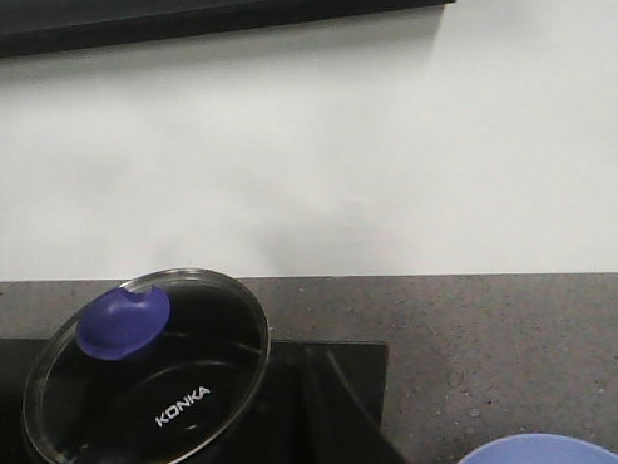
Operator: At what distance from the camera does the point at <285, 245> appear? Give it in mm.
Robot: Roughly 678 mm
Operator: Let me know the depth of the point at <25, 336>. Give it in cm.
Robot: Roughly 70.8 cm
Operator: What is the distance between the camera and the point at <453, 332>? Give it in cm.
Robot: Roughly 59.4 cm
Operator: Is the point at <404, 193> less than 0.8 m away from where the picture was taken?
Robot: Yep
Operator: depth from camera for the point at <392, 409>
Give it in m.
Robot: Roughly 0.539 m
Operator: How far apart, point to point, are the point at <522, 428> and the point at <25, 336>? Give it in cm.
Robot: Roughly 54.1 cm
